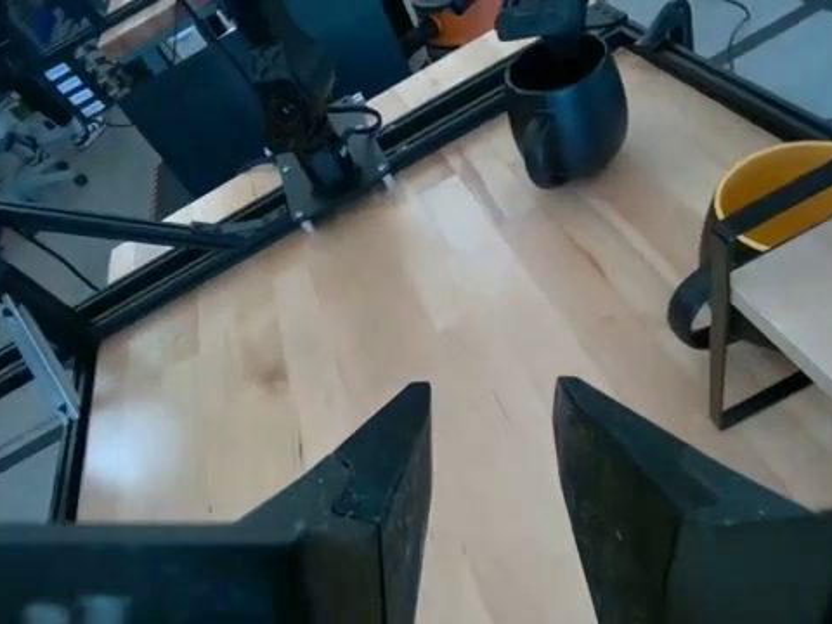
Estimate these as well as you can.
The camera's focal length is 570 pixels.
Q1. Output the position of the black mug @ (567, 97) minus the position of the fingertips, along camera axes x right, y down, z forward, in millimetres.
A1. (94, -193, 355)

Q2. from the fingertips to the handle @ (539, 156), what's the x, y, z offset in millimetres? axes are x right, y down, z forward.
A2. (78, -154, 390)

